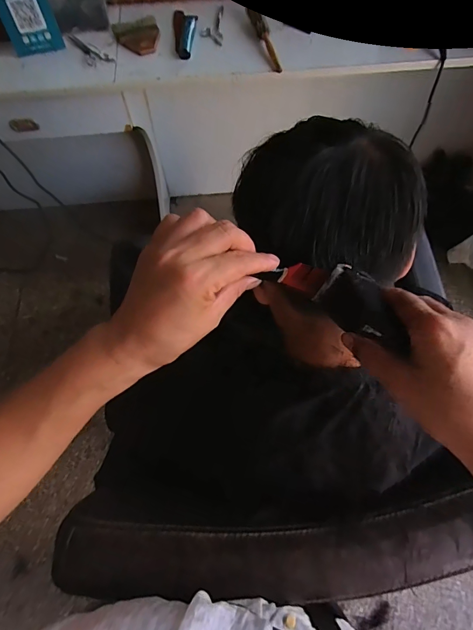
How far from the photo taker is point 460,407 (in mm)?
226

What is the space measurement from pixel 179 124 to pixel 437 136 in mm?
1070

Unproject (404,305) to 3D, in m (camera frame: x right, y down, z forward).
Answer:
(0.119, -0.007, 0.268)

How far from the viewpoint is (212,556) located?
34.8 cm

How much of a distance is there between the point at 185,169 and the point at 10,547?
1.444m

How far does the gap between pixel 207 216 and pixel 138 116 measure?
4.189ft

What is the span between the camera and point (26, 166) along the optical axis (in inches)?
46.01

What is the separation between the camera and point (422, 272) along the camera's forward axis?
2.280 ft

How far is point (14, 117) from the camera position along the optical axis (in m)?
0.963

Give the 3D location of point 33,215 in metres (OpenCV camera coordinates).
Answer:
(-0.961, -0.470, 1.788)

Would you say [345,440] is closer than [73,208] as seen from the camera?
Yes

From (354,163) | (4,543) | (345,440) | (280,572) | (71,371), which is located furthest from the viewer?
(4,543)

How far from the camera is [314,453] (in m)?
0.389

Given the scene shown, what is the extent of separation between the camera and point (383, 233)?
12.05 inches

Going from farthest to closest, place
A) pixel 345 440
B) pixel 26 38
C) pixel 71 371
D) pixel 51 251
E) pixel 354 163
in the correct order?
pixel 51 251
pixel 26 38
pixel 345 440
pixel 354 163
pixel 71 371

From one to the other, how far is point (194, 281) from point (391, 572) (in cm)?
33.2

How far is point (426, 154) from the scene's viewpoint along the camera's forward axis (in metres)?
1.620

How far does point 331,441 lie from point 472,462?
172 millimetres

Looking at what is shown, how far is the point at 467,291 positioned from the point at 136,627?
164.4cm

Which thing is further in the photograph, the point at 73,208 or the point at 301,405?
the point at 73,208

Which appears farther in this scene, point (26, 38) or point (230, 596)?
point (26, 38)

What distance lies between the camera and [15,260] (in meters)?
1.794

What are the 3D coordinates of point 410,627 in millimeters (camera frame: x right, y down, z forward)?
(483, 866, 1049)
